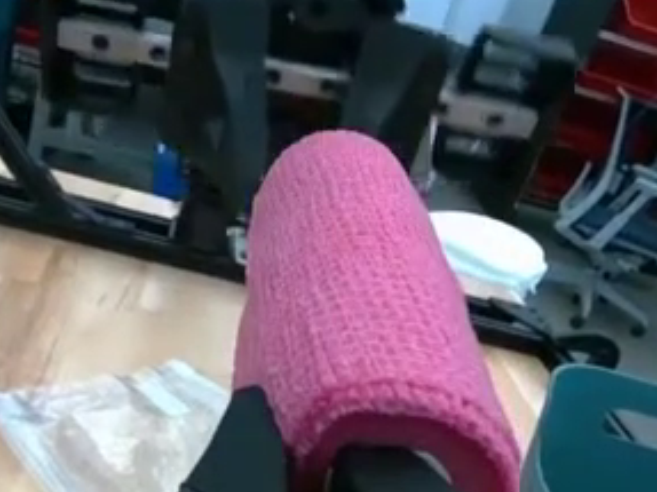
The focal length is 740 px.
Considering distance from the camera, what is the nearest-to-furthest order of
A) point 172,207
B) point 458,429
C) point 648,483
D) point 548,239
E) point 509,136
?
point 458,429, point 509,136, point 648,483, point 172,207, point 548,239

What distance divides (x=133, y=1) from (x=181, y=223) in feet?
1.50

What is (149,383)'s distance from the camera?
0.50 m

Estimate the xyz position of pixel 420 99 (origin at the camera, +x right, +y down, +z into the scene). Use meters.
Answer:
(0.028, -0.047, 0.249)

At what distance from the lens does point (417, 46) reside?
9.63 inches

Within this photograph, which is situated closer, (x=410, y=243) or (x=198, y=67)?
(x=410, y=243)

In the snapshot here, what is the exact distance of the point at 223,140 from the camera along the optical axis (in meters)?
0.22

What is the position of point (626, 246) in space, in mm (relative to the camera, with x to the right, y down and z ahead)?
(1355, 8, 3643)

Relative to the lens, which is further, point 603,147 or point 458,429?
point 603,147

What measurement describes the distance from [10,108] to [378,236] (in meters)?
2.55

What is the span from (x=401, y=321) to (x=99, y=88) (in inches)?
8.16

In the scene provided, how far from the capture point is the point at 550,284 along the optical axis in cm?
366.9

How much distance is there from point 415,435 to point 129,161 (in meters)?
2.83

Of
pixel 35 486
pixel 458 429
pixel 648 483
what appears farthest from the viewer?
pixel 648 483

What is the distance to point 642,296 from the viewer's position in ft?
13.20

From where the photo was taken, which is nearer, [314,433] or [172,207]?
[314,433]

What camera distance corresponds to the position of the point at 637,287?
4.08 meters

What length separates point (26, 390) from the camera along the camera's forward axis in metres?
0.45

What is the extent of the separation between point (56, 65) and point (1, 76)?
2.29 meters

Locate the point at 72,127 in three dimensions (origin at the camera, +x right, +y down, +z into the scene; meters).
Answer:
(-0.955, -0.444, 2.696)

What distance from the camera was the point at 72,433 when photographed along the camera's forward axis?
16.83 inches

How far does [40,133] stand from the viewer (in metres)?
2.50

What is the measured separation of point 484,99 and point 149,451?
0.954ft
